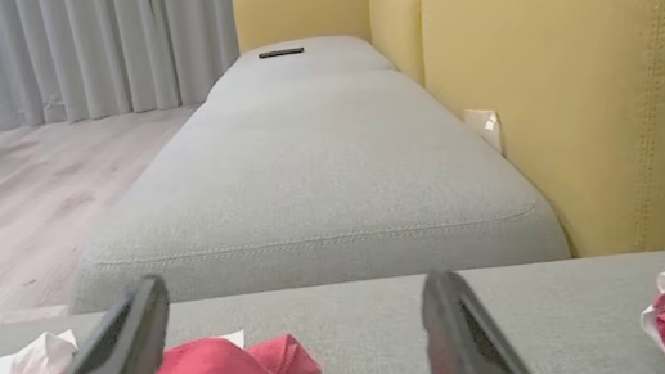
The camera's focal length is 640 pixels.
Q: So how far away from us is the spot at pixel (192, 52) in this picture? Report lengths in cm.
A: 380.2 cm
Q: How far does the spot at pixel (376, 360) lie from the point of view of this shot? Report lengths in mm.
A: 346 mm
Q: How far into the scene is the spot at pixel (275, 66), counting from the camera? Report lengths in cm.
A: 188.6 cm
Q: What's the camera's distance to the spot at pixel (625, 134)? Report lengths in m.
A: 0.612 m
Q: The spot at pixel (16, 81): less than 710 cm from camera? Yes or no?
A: Yes
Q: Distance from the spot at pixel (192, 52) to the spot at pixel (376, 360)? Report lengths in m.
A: 3.674 m
